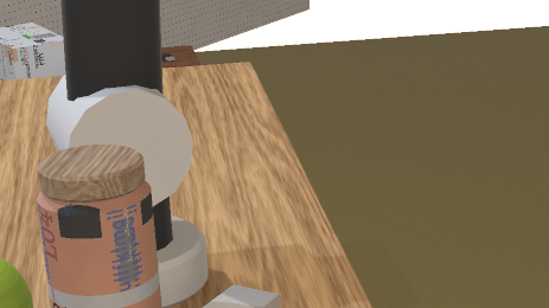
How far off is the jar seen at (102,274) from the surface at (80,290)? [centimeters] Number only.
1.7
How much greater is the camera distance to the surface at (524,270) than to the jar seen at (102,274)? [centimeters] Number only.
218.9
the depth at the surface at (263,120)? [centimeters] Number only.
122.4
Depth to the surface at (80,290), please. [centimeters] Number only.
65.4
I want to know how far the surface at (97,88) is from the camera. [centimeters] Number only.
77.9
